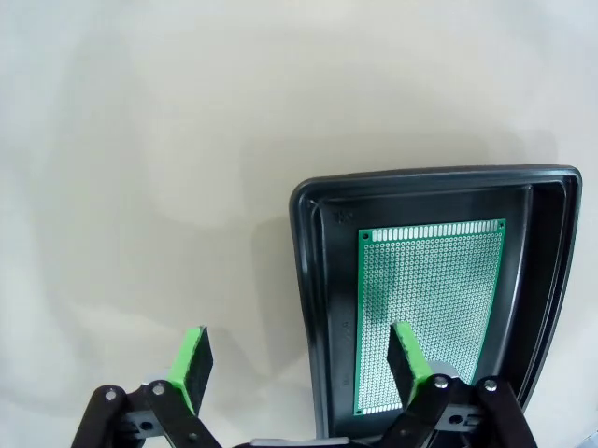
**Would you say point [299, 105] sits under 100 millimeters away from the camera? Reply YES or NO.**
NO

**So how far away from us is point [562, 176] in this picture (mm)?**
119

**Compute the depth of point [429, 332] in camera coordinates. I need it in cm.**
16.9

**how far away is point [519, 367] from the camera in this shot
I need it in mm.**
163

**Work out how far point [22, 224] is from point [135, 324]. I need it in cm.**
8.6

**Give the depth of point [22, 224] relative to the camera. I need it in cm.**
14.0

